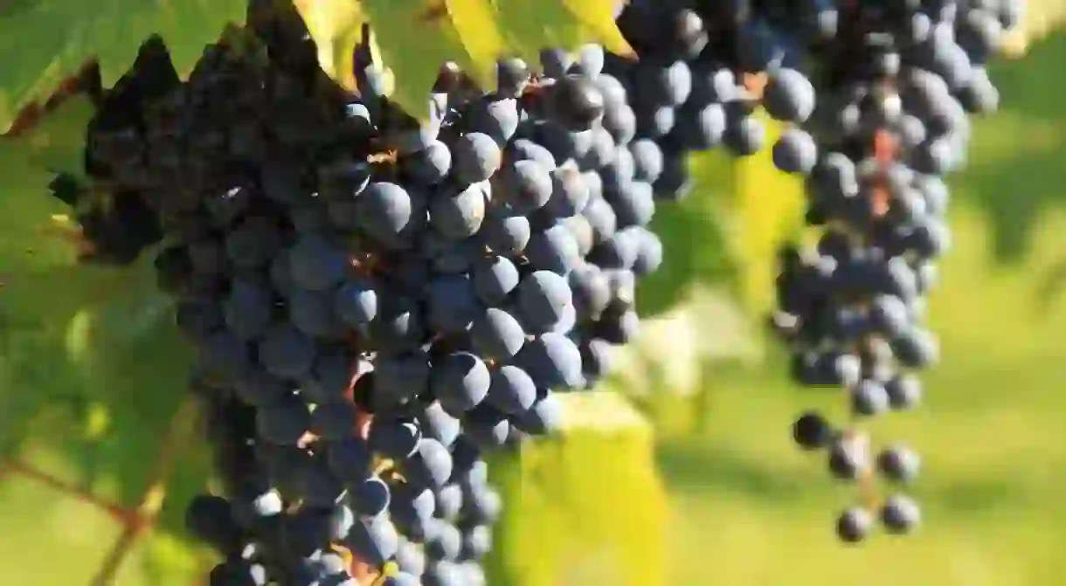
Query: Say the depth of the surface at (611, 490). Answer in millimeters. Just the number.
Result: 578
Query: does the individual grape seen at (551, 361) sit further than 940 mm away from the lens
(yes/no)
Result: No
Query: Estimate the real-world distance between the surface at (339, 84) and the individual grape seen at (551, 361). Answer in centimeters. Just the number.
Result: 7.3
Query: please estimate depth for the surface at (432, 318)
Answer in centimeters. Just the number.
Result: 42.5
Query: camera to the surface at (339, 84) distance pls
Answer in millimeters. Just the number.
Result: 422
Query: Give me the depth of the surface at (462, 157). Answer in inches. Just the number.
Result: 16.5
